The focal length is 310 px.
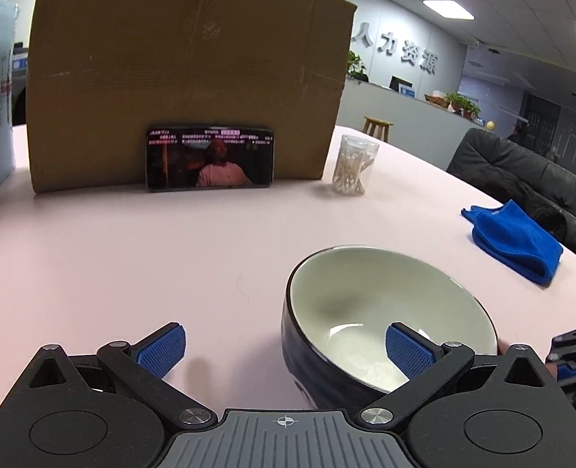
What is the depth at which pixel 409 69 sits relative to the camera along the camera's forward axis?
3.828m

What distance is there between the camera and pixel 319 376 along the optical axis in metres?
0.112

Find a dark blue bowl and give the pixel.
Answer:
[387, 318]

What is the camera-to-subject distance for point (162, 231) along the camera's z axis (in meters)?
0.261

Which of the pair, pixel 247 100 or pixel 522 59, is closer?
pixel 247 100

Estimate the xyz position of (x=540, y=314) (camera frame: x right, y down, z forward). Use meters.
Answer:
(0.264, 0.079, 0.236)

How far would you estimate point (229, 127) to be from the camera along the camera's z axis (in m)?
0.351

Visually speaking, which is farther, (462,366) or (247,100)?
(247,100)

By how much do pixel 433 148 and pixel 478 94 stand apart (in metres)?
2.967

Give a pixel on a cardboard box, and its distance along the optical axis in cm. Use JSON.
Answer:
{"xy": [187, 75], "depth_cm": 30.6}

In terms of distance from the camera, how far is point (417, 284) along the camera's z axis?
0.617 ft

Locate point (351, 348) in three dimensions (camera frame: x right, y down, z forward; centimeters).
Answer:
(3.7, 6.6, 16.8)

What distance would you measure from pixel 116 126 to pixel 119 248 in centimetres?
16.3

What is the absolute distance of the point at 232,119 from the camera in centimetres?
35.5

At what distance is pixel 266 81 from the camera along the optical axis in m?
0.346

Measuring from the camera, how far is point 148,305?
0.597 ft

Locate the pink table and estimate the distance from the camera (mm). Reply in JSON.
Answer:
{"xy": [120, 262], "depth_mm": 213}

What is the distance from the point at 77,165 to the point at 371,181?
43.1cm

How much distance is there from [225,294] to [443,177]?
64.6cm

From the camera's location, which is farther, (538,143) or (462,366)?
(538,143)

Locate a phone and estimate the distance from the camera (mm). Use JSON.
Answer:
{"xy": [210, 158], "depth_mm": 350}

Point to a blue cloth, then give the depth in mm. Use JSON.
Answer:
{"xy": [515, 242], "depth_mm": 348}
